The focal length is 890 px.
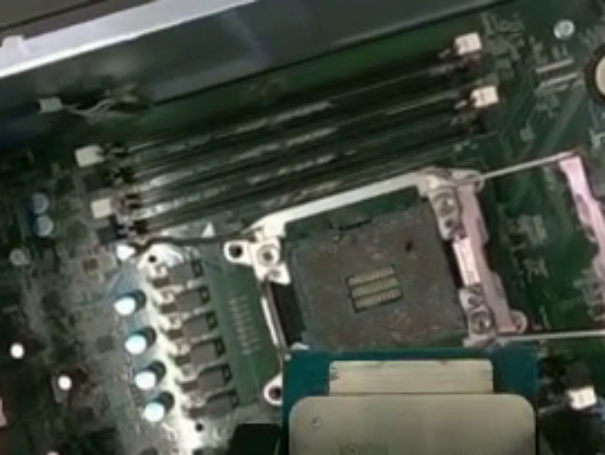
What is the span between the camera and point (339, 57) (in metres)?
0.339

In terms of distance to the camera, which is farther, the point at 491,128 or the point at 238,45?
the point at 491,128

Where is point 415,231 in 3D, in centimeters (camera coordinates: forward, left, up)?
(33.8, -4.3, -0.1)

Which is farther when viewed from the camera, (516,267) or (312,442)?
(516,267)

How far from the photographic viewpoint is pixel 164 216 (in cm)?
34.7

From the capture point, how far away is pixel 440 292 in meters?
0.338

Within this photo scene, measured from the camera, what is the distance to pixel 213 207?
0.346 metres

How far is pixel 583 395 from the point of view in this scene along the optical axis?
0.321m

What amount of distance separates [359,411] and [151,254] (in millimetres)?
204

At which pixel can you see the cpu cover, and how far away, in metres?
(561, 236), 0.337 metres

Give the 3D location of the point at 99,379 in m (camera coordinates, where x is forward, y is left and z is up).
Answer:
(0.354, 0.077, -0.057)

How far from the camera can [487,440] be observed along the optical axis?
0.156m

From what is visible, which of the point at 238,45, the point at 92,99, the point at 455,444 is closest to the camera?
the point at 455,444

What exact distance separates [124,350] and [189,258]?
0.140ft

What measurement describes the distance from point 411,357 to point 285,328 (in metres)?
0.184

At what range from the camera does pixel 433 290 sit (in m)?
0.338

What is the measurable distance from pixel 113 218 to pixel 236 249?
4.7 centimetres

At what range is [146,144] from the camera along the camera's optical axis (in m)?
0.346
